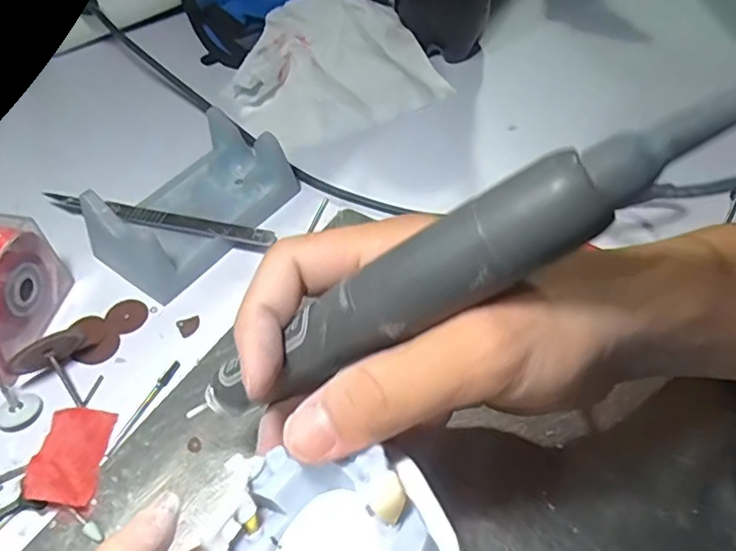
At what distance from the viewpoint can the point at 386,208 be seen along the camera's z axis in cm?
33.8

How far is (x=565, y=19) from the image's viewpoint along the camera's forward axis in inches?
18.32

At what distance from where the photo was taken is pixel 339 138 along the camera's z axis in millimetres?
377

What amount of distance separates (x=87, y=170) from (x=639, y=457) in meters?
0.354

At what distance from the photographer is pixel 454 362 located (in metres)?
0.163

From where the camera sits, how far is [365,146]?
1.223 feet

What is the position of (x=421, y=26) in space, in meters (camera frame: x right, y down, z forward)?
(0.038, -0.176, 0.414)

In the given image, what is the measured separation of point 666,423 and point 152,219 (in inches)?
10.73

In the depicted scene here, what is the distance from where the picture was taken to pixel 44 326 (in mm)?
291

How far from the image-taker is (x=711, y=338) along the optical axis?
0.667 feet

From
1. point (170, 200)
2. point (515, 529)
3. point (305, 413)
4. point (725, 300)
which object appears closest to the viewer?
point (305, 413)

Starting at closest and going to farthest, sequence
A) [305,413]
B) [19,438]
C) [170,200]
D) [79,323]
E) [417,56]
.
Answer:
[305,413]
[19,438]
[79,323]
[170,200]
[417,56]

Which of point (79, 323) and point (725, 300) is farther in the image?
point (79, 323)

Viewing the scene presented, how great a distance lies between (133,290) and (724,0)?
18.93 inches

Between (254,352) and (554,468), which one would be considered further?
(554,468)

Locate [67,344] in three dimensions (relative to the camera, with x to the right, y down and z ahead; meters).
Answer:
(-0.138, 0.032, 0.269)

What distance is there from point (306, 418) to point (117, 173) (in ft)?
0.877

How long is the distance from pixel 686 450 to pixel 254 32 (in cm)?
38.6

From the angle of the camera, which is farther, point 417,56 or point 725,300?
point 417,56

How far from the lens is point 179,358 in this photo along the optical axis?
28.0 centimetres

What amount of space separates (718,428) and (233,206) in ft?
0.868

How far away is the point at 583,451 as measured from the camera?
244 mm

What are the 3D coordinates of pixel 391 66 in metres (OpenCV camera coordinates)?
(0.017, -0.148, 0.413)
